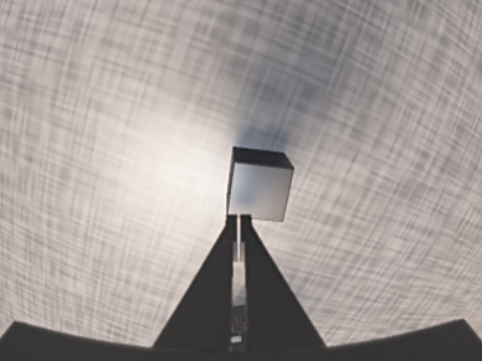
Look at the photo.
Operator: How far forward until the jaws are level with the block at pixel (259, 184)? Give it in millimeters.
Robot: 16 millimeters
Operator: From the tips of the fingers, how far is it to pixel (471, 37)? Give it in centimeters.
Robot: 23.6 centimeters
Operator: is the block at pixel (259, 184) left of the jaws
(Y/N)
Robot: N
